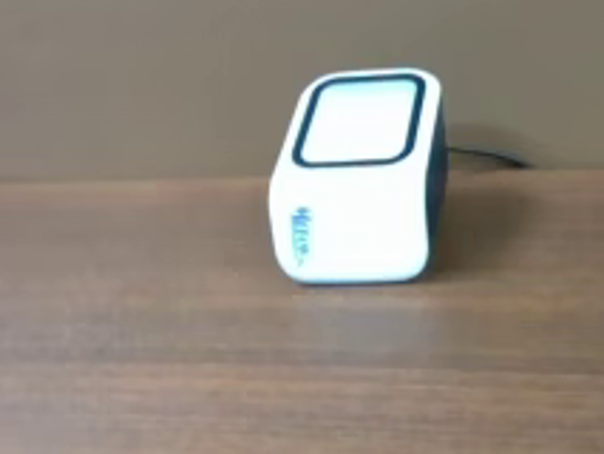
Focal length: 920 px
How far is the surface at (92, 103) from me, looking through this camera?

72.6 cm

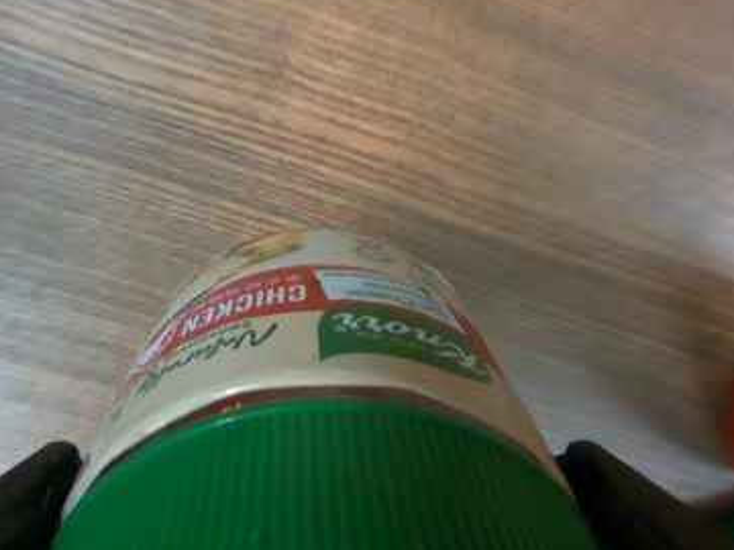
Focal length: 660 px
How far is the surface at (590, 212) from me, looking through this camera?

19.9 cm

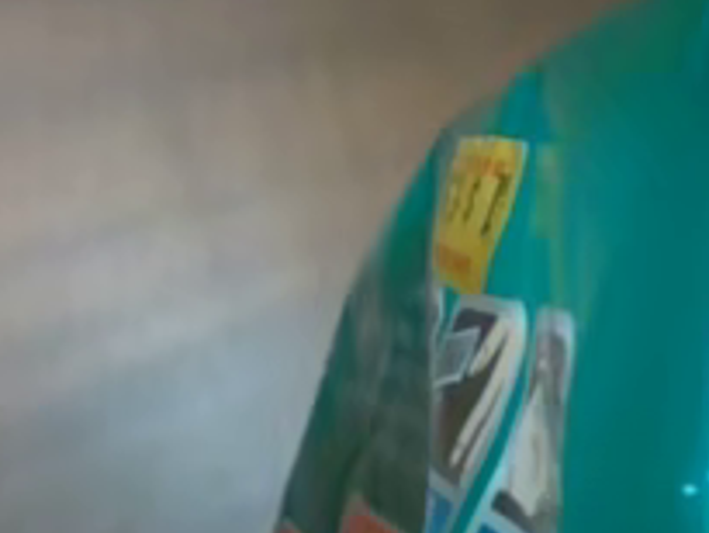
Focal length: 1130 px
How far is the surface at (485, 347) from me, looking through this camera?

9.6 cm

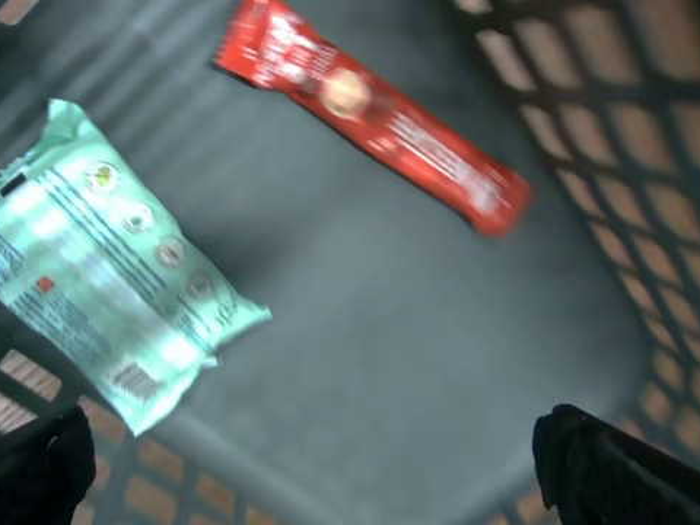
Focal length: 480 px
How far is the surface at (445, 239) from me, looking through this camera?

24.2 cm

